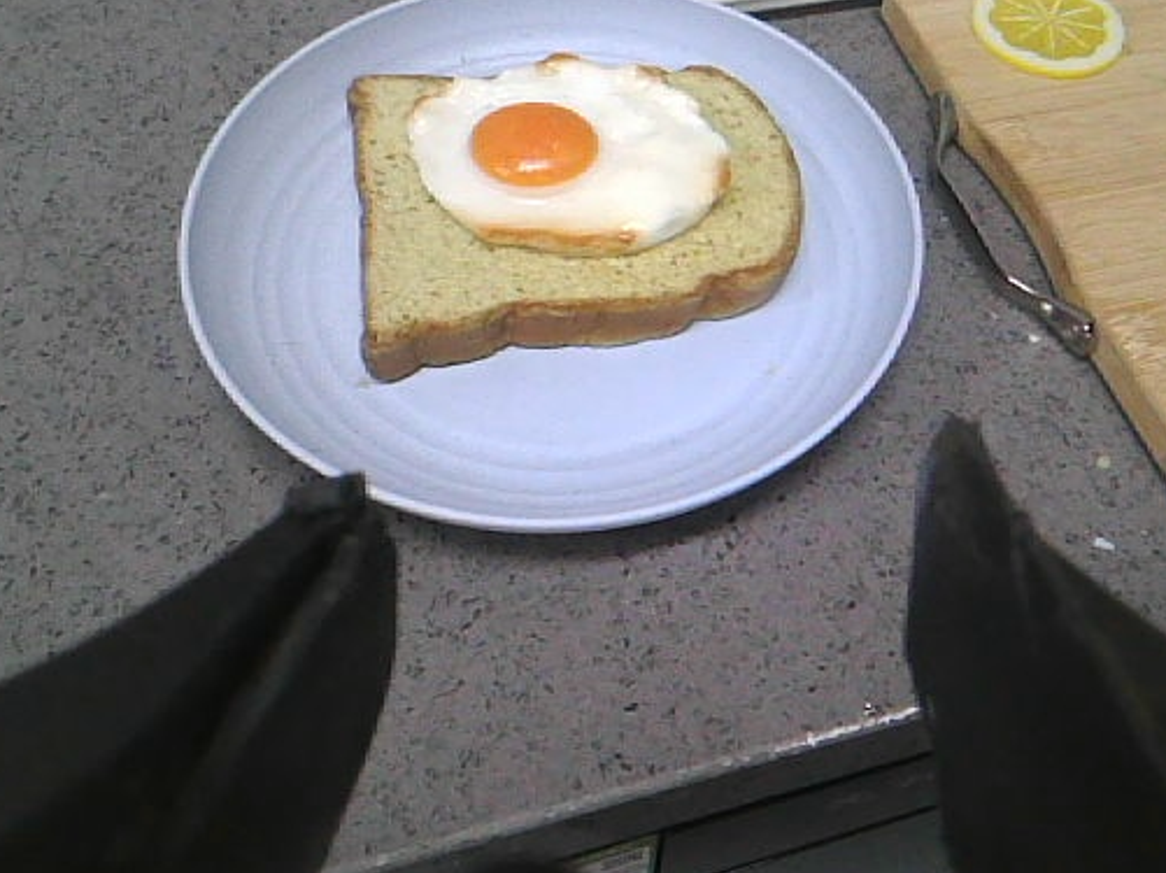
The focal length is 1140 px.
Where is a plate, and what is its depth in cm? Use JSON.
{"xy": [573, 438], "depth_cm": 33.4}
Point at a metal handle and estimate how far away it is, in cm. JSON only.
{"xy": [1064, 317], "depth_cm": 36.0}
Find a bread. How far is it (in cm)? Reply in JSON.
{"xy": [450, 299], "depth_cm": 33.7}
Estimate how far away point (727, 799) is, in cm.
29.3
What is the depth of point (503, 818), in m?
0.27
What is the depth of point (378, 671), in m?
0.10
